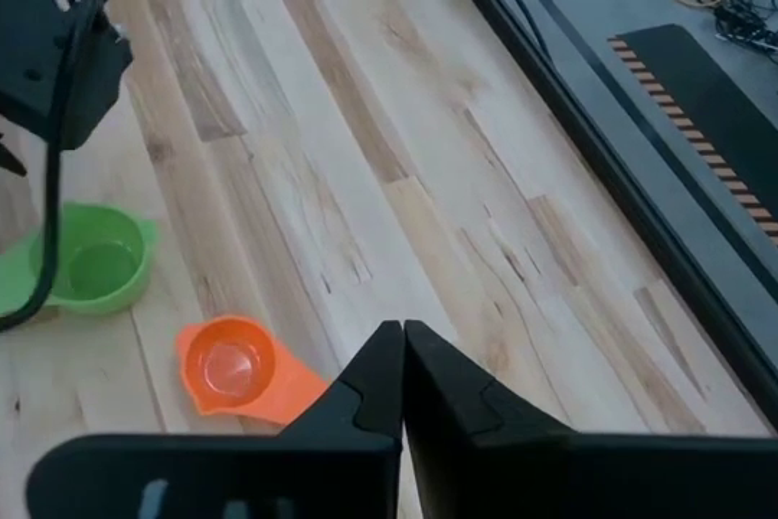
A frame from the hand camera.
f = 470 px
Q1. In the camera on the hand, the small orange-red plastic scoop-cup is how much up or down from the gripper center line? Reply in plain English.
A1. 128 millimeters down in the wrist view.

Q2. In the approach direction, what's the distance between the fingertips and the green cup? Reply in plain English.
A2. 228 millimeters ahead.

Q3. side-to-side offset of the green cup from fingertips
Reply in plain English.
A3. It comes to 196 millimeters to the left.

Q4. Before grasping the small orange-red plastic scoop-cup, should you move the gripper right?
A4. no

Q5. Estimate how much forward motion is left before the fingertips draw even with the small orange-red plastic scoop-cup. Reply in plain English.
A5. 169 millimeters or so.

